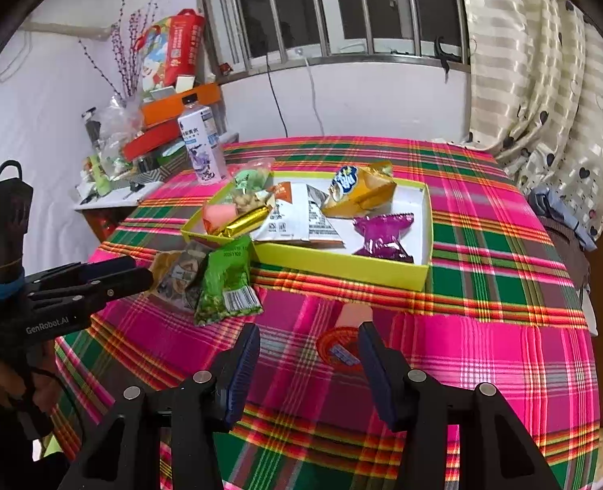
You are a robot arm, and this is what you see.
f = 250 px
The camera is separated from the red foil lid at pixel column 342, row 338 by 5.9 in.
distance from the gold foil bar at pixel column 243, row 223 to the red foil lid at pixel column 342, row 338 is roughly 7.6 in
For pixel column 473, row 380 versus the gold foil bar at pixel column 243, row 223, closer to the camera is pixel column 473, row 380.
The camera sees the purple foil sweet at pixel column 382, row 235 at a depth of 8.5 in.
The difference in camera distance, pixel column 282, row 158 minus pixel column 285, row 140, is -4.1 in.
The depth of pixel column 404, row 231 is 10.5 in.
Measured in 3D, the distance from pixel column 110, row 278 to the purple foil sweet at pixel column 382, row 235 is 8.9 in.
